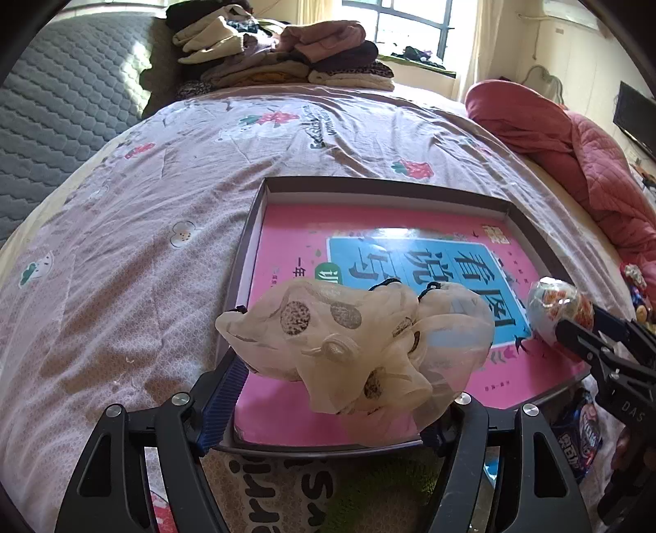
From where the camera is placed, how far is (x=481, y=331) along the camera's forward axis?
7.7cm

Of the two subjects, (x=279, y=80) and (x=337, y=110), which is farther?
(x=279, y=80)

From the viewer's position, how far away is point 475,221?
0.819 ft

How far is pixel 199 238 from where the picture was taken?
0.660 ft

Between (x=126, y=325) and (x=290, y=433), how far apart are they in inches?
5.46

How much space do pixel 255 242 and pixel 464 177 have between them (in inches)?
13.17

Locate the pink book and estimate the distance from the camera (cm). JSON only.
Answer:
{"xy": [369, 229], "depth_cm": 22.5}

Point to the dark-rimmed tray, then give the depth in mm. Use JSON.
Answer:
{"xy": [369, 184], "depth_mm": 238}

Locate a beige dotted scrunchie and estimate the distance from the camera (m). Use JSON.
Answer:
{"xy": [349, 335], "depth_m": 0.076}

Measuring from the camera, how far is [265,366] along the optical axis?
8.4 cm

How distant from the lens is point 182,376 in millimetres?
128

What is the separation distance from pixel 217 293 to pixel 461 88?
308.4cm

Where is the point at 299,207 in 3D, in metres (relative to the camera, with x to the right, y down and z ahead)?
(-0.024, -0.072, 0.238)

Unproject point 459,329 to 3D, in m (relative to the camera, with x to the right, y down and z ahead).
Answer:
(0.046, 0.016, 0.077)

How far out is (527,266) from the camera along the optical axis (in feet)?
0.688

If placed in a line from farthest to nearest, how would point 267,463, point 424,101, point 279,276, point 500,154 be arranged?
point 424,101 > point 500,154 > point 279,276 > point 267,463

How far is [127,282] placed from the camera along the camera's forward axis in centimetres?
16.3

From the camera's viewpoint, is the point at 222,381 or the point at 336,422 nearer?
the point at 222,381

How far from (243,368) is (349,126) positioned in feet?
1.494

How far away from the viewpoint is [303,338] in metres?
0.078
